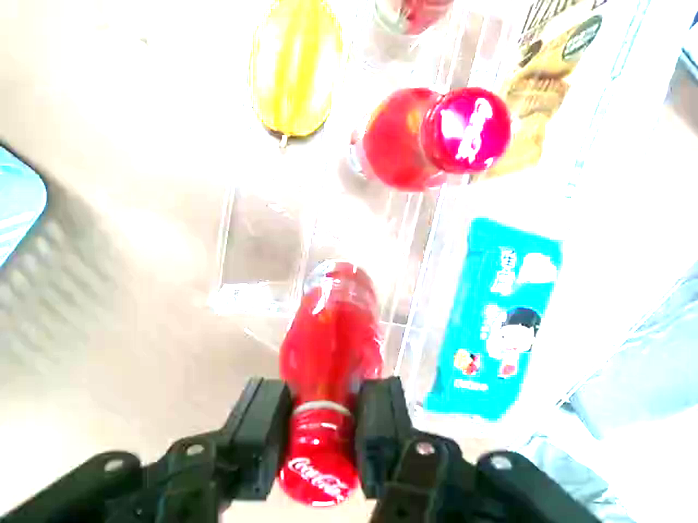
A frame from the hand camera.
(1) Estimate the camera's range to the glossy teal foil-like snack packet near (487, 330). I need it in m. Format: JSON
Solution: {"answer_m": 0.237}
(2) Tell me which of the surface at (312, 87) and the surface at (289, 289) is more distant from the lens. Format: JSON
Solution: {"answer": "surface at (289, 289)"}
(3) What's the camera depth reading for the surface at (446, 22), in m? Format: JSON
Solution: {"answer_m": 0.371}
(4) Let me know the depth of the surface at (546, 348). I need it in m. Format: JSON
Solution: {"answer_m": 0.456}
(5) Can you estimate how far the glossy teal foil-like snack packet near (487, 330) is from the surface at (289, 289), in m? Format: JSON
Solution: {"answer_m": 0.224}
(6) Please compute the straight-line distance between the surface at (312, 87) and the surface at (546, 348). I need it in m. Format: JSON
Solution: {"answer_m": 0.357}
